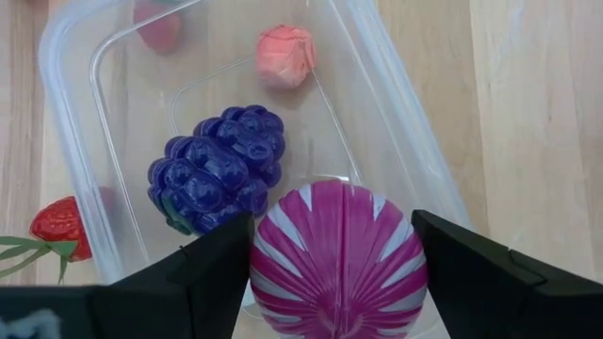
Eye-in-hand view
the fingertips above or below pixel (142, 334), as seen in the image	above
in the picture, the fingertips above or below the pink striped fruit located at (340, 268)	above
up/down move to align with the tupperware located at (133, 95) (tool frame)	up by 36 millimeters
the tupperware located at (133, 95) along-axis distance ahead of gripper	73 millimeters
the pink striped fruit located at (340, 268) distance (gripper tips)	31 millimeters
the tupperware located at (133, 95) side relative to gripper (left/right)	left
